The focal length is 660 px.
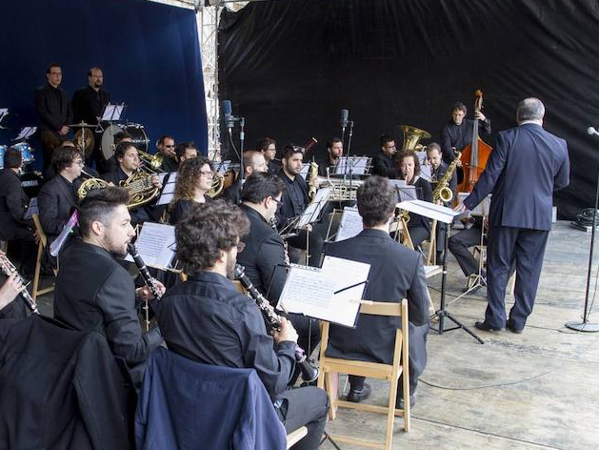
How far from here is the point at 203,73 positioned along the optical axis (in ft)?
44.2

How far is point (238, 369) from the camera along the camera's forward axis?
6.99 feet

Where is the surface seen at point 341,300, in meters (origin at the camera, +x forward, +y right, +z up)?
(2.91, 0.18, -0.33)

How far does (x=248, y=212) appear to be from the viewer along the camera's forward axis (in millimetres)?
3951

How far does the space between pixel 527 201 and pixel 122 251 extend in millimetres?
3189

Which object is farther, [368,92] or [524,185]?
[368,92]

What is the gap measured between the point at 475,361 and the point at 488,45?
7.49 metres

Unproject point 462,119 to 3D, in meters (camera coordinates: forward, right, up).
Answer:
(9.37, 2.26, 1.46)

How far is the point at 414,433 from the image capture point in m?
3.56

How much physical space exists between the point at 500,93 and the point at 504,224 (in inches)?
249

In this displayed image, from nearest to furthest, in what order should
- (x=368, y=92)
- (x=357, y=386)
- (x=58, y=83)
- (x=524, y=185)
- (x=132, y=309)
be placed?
(x=132, y=309) → (x=357, y=386) → (x=524, y=185) → (x=58, y=83) → (x=368, y=92)

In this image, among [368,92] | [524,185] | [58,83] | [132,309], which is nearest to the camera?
[132,309]

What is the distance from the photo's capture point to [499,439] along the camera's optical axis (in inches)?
138

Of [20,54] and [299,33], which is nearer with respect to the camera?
[20,54]

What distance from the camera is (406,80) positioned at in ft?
37.9

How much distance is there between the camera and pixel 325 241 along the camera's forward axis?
19.7 ft

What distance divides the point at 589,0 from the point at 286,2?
522cm

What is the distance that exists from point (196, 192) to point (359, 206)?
169cm

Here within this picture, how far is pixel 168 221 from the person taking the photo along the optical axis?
5582 mm

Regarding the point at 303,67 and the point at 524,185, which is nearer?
the point at 524,185

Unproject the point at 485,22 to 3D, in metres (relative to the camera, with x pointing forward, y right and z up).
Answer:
(10.79, 2.95, 3.22)

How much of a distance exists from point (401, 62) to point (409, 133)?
160 inches

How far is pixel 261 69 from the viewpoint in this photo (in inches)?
505
